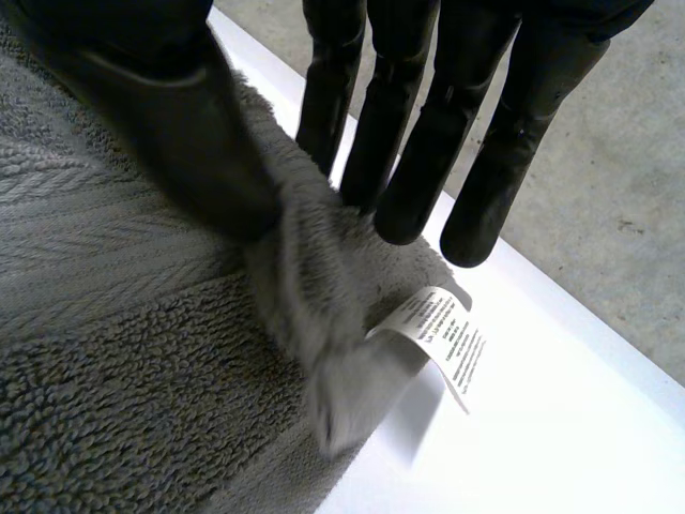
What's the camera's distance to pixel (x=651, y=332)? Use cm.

51.9 centimetres

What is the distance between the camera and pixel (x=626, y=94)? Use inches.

18.6 inches

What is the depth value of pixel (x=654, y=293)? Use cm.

50.8 centimetres

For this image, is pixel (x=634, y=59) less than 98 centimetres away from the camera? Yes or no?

yes

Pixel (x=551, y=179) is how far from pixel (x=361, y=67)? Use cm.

29.2 centimetres

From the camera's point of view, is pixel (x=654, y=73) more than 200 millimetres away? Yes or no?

yes

